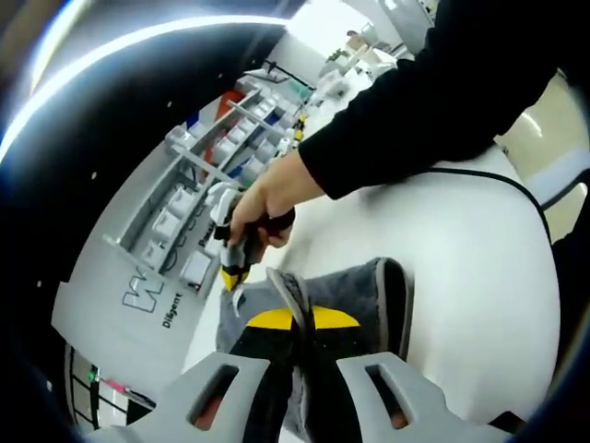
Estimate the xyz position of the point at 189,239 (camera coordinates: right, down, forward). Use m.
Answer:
(-1.551, 0.265, 2.480)

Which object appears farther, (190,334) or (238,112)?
(238,112)

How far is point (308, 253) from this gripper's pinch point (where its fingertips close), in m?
0.189

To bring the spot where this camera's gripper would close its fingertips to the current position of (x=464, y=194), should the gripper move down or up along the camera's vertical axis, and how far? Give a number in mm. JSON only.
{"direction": "up", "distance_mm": 75}

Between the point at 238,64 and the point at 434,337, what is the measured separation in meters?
5.179

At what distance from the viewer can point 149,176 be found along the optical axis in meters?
2.370

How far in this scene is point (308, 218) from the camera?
0.386 metres

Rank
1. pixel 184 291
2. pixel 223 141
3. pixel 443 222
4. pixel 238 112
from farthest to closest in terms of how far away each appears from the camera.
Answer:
1. pixel 238 112
2. pixel 223 141
3. pixel 184 291
4. pixel 443 222

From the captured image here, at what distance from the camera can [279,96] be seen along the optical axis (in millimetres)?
4193

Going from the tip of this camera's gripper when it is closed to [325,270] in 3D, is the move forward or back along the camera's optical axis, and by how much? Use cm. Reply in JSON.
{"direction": "forward", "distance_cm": 12.5}

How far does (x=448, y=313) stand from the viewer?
0.097 metres

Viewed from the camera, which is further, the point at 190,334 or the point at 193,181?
the point at 193,181

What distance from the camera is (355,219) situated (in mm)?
257

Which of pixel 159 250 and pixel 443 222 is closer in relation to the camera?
pixel 443 222

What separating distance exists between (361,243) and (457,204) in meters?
0.120

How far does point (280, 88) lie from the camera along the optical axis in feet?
14.949

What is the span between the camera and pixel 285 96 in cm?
457.7

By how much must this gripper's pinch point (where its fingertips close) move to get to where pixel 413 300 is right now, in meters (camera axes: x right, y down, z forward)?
(0.096, 0.014, 0.005)

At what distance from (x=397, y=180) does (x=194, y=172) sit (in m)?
3.274

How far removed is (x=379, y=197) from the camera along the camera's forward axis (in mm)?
235

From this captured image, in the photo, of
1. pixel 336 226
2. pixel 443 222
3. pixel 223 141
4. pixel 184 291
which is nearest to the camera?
pixel 443 222

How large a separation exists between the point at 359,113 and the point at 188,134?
300.8cm

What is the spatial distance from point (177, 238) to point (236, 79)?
4.182 metres

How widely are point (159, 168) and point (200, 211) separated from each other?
42.14 inches

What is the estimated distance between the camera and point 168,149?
7.630ft

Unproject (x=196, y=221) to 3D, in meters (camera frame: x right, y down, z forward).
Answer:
(-1.505, 0.016, 2.635)

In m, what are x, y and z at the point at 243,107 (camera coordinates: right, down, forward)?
(-1.158, -2.415, 3.561)
